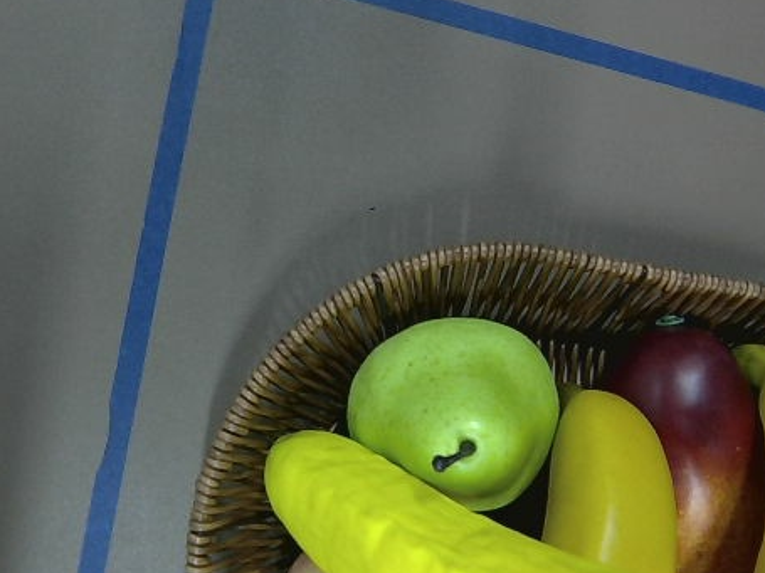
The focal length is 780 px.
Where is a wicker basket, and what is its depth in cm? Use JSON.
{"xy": [574, 301], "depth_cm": 30.4}
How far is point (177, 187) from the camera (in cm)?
30.1
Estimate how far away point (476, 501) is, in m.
0.253
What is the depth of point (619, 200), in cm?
33.4
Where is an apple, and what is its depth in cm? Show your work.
Position in the image: (454, 394)
Edge pixels: (375, 347), (547, 452)
Apparent size = sqrt((547 - 375)^2 + (452 - 347)^2) = 202 px
Actual size: about 6.8 cm
Depth = focal length * actual size / apparent size = 780 * 6.8 / 202 = 26.3 cm
